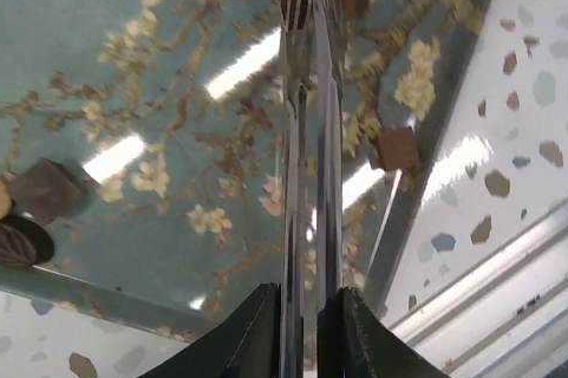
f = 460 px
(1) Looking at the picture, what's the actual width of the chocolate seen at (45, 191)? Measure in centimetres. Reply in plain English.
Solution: A grasp on the chocolate seen at (45, 191) requires a jaw opening of about 2.9 centimetres.
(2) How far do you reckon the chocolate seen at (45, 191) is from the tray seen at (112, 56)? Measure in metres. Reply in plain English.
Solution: The segment joining the chocolate seen at (45, 191) and the tray seen at (112, 56) has a length of 0.080 metres.
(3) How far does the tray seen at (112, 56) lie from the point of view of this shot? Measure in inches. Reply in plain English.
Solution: Measured from the camera, the tray seen at (112, 56) is 9.7 inches away.
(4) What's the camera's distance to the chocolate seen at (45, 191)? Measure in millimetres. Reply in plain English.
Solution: In this image, the depth of the chocolate seen at (45, 191) is roughly 234 millimetres.
